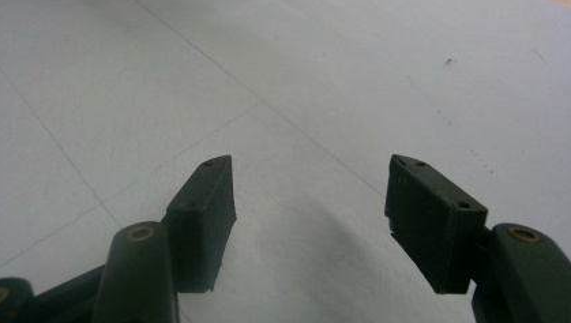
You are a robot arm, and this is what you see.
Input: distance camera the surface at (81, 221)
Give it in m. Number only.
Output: 0.119
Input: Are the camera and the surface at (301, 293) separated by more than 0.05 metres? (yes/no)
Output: Yes.
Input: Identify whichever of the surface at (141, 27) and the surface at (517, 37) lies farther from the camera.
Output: surface at (517, 37)
